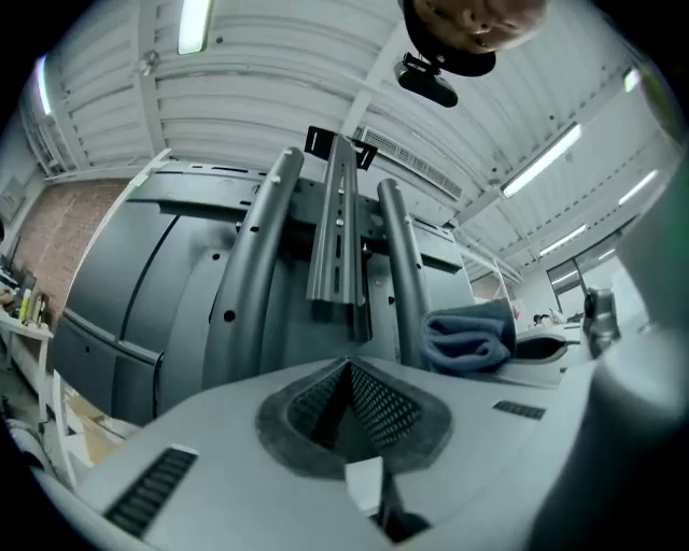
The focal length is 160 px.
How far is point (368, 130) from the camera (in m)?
1.048
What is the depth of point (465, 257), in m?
1.207
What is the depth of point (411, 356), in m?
0.177
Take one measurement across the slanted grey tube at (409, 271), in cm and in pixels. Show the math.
Physical span ≈ 4.5 cm
Edge pixels: (392, 274), (423, 270)
Apparent span = √((423 - 392)² + (274 - 270)²) = 31 px
